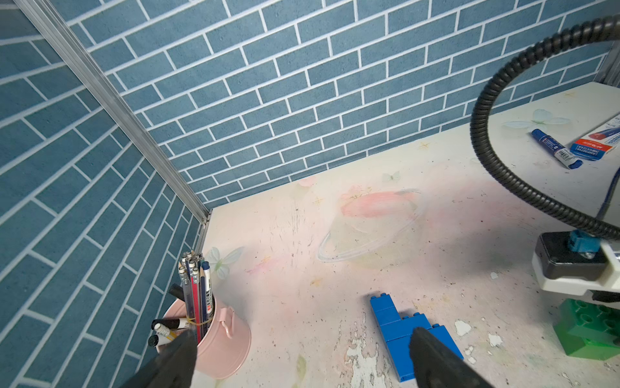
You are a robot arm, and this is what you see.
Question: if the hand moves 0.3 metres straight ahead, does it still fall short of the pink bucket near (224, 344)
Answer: no

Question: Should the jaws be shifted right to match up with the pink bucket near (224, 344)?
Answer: no

